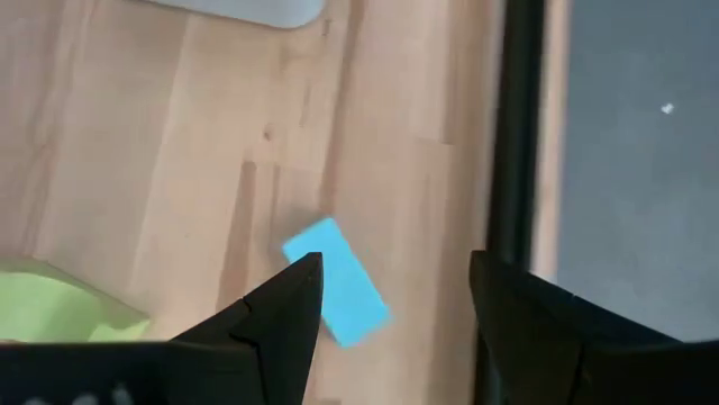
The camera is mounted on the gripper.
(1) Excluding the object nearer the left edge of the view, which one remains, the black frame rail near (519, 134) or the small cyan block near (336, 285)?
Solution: the black frame rail
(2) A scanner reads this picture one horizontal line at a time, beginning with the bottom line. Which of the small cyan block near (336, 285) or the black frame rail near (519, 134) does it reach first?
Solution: the small cyan block
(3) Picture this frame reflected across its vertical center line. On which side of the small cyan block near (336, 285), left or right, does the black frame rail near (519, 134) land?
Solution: left
